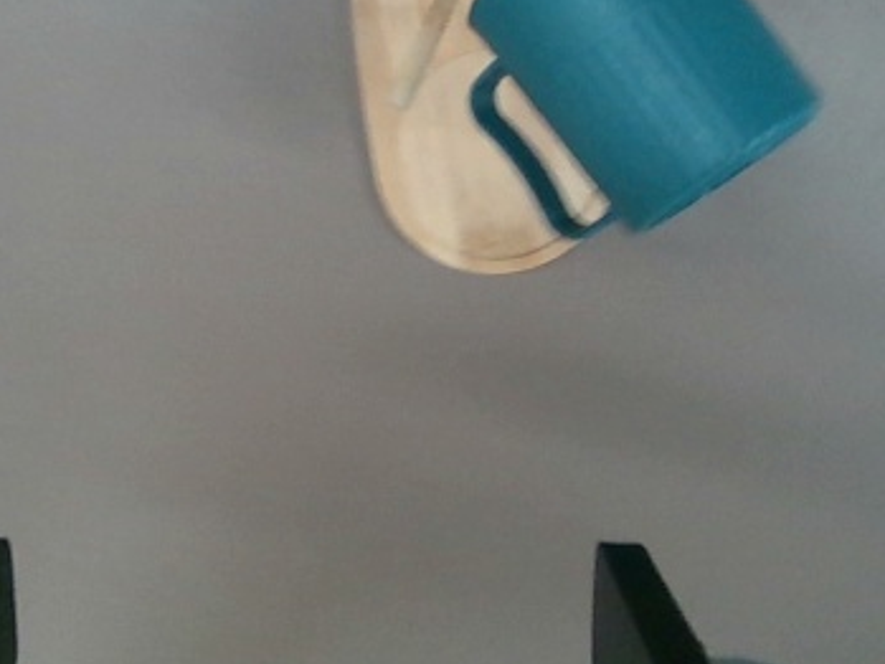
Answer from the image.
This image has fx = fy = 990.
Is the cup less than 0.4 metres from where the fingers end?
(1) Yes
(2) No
1
